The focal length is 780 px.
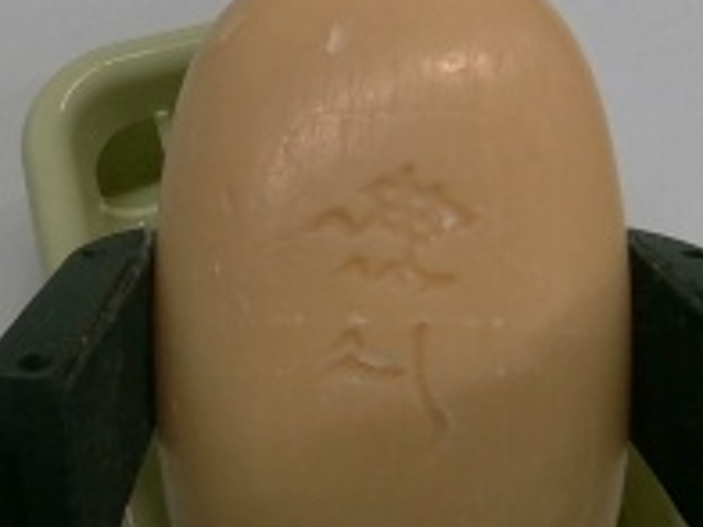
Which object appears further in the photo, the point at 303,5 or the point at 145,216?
the point at 145,216

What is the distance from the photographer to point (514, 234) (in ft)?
0.265

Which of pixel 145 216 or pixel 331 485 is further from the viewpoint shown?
pixel 145 216

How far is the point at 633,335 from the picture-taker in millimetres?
92

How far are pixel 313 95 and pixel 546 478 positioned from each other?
0.046m

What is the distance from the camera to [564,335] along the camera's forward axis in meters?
0.082

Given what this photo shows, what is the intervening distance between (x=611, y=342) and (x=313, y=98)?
4.1cm

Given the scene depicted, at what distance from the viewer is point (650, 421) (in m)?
0.089

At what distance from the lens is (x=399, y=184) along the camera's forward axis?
0.261 feet

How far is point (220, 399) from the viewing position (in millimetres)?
80

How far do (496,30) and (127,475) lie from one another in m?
0.062

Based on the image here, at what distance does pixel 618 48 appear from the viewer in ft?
0.614

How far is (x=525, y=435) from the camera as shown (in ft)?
0.260

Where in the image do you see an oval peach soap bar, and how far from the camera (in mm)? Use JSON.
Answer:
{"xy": [396, 310], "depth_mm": 78}

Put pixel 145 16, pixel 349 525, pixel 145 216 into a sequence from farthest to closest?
1. pixel 145 16
2. pixel 145 216
3. pixel 349 525

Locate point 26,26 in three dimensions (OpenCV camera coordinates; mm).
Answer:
(-75, -55, 174)

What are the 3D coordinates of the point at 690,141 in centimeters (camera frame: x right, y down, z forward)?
(7.5, -2.7, 17.8)

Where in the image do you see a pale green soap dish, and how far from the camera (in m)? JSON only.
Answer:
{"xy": [87, 148], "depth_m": 0.134}
